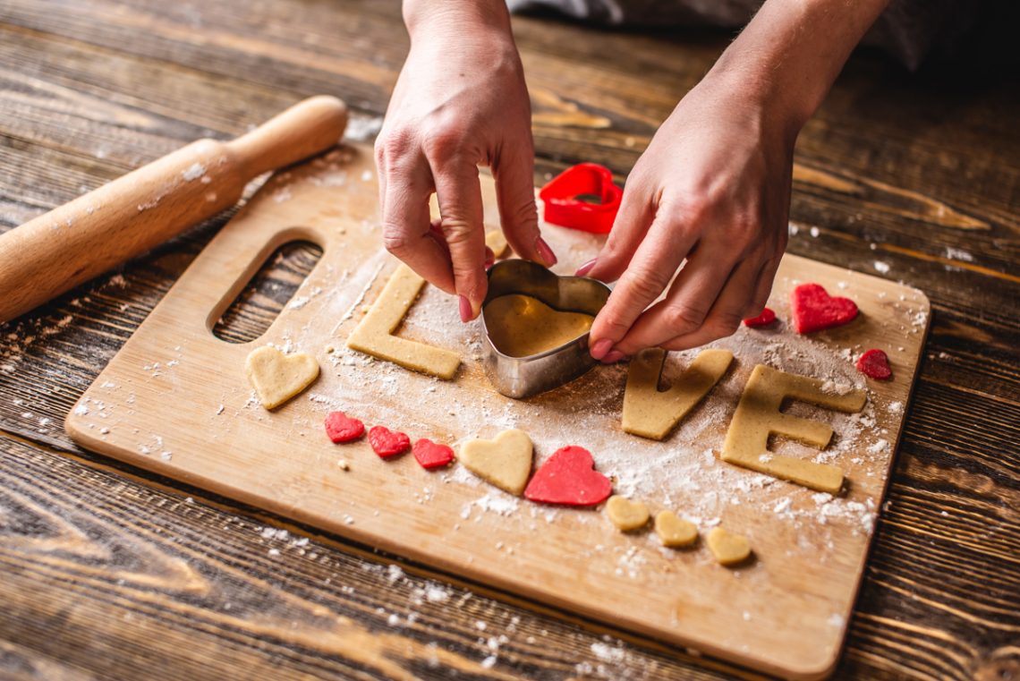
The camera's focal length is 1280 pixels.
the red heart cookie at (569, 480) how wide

That'd be about 3.9 cm.

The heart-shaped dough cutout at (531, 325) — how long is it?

I'd say 5.6 cm.

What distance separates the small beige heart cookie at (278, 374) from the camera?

Somewhere near 66.3 cm.

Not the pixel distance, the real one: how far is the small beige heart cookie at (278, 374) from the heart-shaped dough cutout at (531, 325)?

Somewhere around 13.5 cm.

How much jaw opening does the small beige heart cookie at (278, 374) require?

I'd say 3.6 cm.

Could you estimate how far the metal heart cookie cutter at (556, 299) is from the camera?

Approximately 69.0 cm.

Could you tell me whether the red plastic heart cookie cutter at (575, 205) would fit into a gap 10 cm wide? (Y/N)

Y

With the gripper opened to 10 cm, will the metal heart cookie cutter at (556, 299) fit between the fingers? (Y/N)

Y

